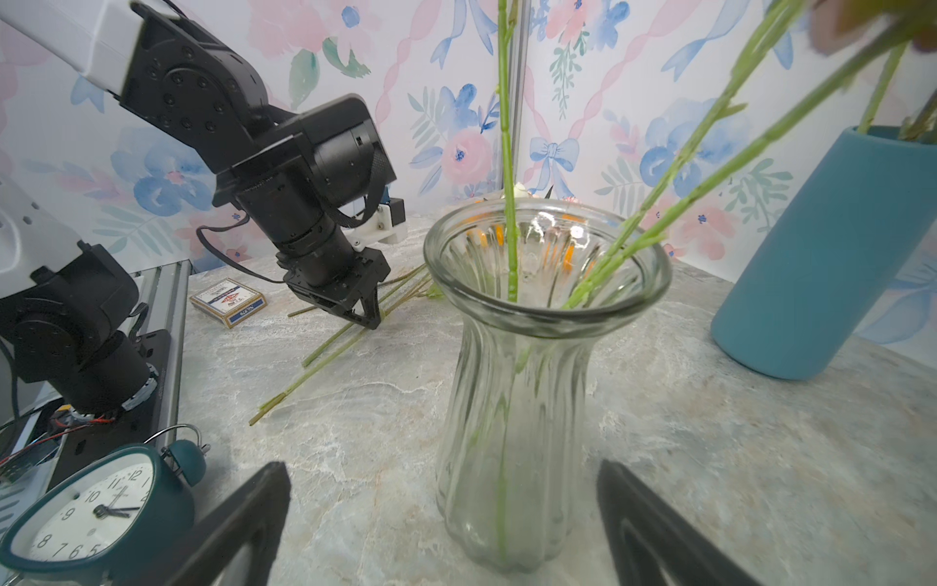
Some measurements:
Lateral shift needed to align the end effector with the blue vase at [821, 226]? About 32.8 cm to the right, I think.
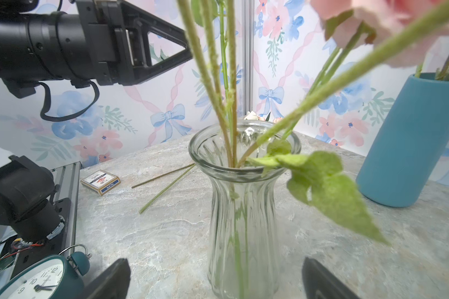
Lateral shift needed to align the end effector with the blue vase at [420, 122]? About 32.1 cm to the right, I think.
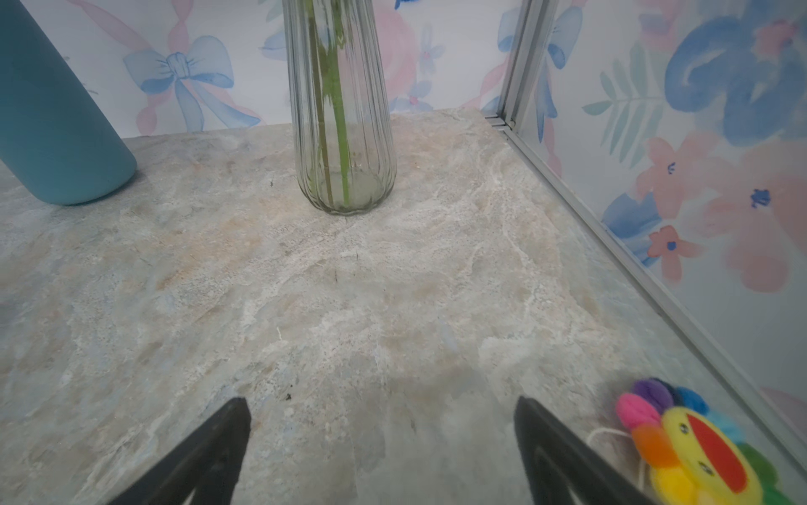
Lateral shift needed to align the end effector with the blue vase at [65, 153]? About 31.4 cm to the left, I think.
